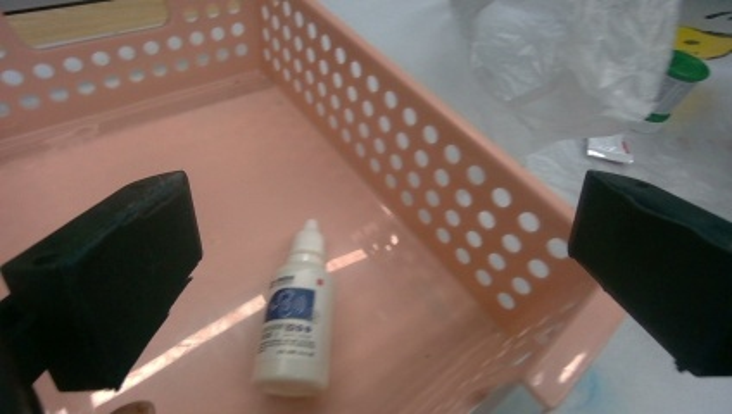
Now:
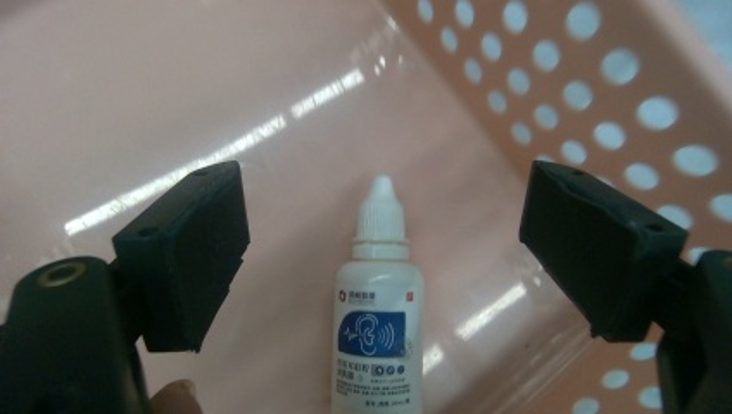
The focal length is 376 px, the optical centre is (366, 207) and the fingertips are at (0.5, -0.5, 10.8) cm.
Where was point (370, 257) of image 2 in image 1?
[295, 261]
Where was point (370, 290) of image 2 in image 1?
[291, 274]
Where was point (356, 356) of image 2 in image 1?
[275, 319]
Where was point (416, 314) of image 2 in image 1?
[325, 296]
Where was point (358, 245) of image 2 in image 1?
[289, 256]
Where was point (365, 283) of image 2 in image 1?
[288, 271]
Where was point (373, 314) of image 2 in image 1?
[291, 289]
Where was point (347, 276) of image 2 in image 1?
[277, 272]
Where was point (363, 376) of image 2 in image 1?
[278, 333]
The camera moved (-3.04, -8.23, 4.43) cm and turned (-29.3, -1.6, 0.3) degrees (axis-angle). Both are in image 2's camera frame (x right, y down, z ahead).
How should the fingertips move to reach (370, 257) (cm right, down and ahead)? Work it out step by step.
Match in image 1: (295, 261)
Lens distortion: small
Corrected for the turn = (295, 261) rotated by (29.3, 1.6, -0.3) degrees = (302, 62)
Shift in y = 62 − 257 = -195 px
Pixels from centre = 62 − 207 = -145 px
Depth = (focal length × move down − pixels from centre × move ahead) ÷ shift = (376 × (-8.23) − (-145) × 4.43) ÷ (-195) = (-3094.48 − (-642.35)) ÷ (-195) = -2452.13 ÷ (-195) = 12.6 cm
Right of the camera = (x − centre x) × depth ÷ focal length = (370 − 366) × 12.6 ÷ 376 = 0.1 cm
Down from the camera = (y − centre y) × depth ÷ focal length = (257 − 207) × 12.6 ÷ 376 = 1.7 cm
From the fingertips = (right, down, depth) − fingertips = (0.1, 1.7, 12.6) − (0.5, -0.5, 10.8) = (-0.4, 2.2, 1.8) cm
Between the fingers? no
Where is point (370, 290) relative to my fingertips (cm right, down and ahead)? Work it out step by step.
Match in image 1: (291, 274)
Lens distortion: small
Corrected for the turn = (291, 274) rotated by (29.3, 1.6, -0.3) degrees = (299, 77)
Shift in y = 77 − 290 = -213 px
Pixels from centre = 77 − 207 = -130 px
Depth = (focal length × move down − pixels from centre × move ahead) ÷ shift = (376 × (-8.23) − (-130) × 4.43) ÷ (-213) = (-3094.48 − (-575.9)) ÷ (-213) = -2518.58 ÷ (-213) = 11.8 cm
Right of the camera = (x − centre x) × depth ÷ focal length = (370 − 366) × 11.8 ÷ 376 = 0.1 cm
Down from the camera = (y − centre y) × depth ÷ focal length = (290 − 207) × 11.8 ÷ 376 = 2.6 cm
From the fingertips = (right, down, depth) − fingertips = (0.1, 2.6, 11.8) − (0.5, -0.5, 10.8) = (-0.4, 3.1, 1.0) cm
Between the fingers? no
